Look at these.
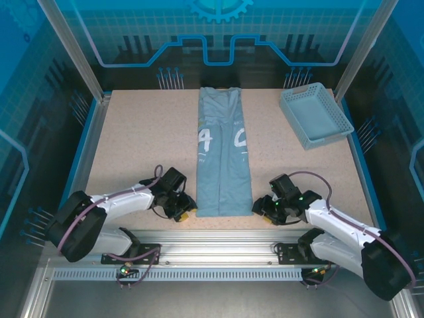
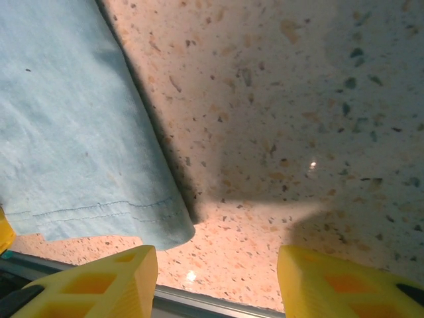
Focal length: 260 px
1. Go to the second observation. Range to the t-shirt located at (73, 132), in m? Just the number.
0.132
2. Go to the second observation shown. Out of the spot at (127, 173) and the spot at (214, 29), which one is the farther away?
spot at (127, 173)
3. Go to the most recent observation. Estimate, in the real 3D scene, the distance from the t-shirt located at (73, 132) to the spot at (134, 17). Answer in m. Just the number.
0.073
